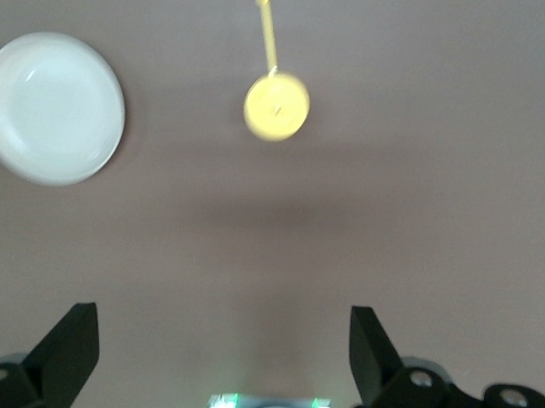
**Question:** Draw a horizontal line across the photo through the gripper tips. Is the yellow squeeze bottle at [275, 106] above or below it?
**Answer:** above

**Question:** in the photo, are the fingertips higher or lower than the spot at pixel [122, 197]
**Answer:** lower

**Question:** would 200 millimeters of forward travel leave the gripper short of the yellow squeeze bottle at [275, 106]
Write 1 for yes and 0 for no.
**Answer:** 1

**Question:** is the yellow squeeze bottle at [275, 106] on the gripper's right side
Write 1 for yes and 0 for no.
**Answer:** 1

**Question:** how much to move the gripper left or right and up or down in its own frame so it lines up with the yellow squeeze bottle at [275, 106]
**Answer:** right 33 millimeters, up 82 millimeters

